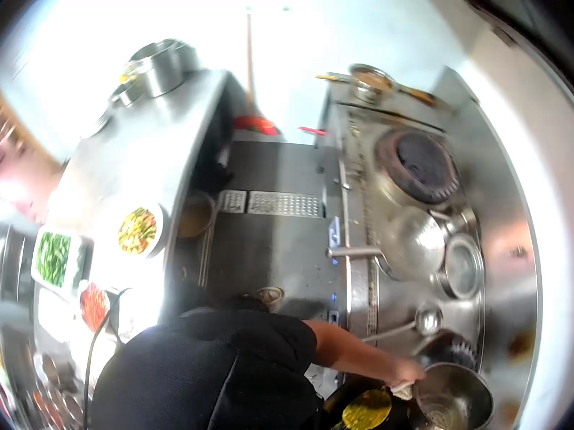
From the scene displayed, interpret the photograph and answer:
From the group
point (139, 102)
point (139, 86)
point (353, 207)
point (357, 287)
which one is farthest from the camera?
point (139, 102)

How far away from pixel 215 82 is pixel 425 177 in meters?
1.407

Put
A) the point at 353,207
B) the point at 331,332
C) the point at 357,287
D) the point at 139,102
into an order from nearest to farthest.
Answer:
the point at 331,332
the point at 357,287
the point at 353,207
the point at 139,102

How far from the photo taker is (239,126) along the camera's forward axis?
1503 millimetres

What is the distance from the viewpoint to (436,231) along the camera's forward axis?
2.483 feet

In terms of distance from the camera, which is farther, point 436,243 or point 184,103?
point 184,103

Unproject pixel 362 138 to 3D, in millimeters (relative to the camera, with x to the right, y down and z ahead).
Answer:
(386, -399, 1046)

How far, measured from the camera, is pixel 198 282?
3.891 ft

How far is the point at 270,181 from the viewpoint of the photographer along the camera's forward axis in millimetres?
1716

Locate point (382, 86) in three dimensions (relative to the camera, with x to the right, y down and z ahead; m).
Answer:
(0.574, -0.784, 1.079)

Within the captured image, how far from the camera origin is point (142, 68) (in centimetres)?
85.2

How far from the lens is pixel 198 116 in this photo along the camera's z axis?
125.1 cm

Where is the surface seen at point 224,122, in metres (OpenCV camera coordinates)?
(-0.434, -0.663, 1.430)

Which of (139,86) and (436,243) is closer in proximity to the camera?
(436,243)

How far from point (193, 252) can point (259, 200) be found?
2.344 ft

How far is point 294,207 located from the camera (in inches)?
67.71

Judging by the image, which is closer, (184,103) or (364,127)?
(364,127)

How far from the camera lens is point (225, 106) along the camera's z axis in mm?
1386

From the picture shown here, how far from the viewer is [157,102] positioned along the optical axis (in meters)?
1.101

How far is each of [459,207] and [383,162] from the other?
489mm

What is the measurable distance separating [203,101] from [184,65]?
30.3 centimetres

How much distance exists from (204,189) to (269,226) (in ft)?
1.776

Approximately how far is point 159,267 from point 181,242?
47.2 centimetres
